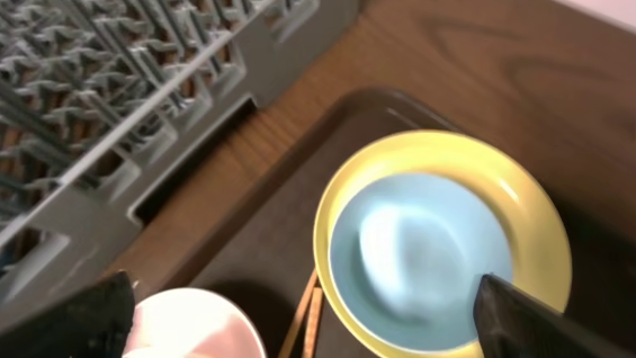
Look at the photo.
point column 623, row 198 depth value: 30.8 cm
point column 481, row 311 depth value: 10.3 cm
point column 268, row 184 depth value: 32.5 cm
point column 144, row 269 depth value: 30.3 cm
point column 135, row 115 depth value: 24.2 cm
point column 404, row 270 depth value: 28.6 cm
